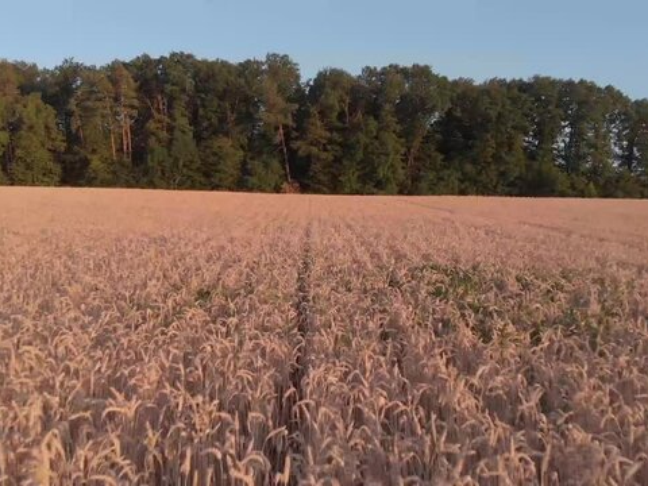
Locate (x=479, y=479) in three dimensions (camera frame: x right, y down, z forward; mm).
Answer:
(779, 1183, 3356)

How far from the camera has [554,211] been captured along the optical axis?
4007cm

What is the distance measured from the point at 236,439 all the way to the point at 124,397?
96 centimetres

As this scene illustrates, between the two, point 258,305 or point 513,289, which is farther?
point 513,289

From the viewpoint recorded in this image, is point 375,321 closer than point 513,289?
Yes

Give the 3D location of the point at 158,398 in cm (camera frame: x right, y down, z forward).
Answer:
(-106, 100, 430)

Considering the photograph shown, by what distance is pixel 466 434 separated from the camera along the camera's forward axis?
374 centimetres

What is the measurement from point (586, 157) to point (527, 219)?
51.3 meters

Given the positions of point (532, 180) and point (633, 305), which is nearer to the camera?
point (633, 305)

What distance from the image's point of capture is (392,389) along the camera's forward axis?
4.41 m

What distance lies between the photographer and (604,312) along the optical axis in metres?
7.35

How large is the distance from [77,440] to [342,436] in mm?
1435

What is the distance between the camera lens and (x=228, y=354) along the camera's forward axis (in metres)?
5.04

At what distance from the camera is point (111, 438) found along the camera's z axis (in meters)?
3.32

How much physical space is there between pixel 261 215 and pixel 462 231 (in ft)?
38.3

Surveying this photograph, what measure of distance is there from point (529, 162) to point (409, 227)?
5700cm

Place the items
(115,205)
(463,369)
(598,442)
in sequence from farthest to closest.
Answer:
(115,205)
(463,369)
(598,442)

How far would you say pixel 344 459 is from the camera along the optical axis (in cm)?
330

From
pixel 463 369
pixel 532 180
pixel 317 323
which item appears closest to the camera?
pixel 463 369

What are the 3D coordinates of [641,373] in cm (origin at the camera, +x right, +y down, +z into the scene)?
(238, 98, 504)

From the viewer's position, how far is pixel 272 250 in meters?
14.0

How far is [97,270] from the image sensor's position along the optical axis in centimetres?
1026

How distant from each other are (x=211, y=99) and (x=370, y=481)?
79746mm
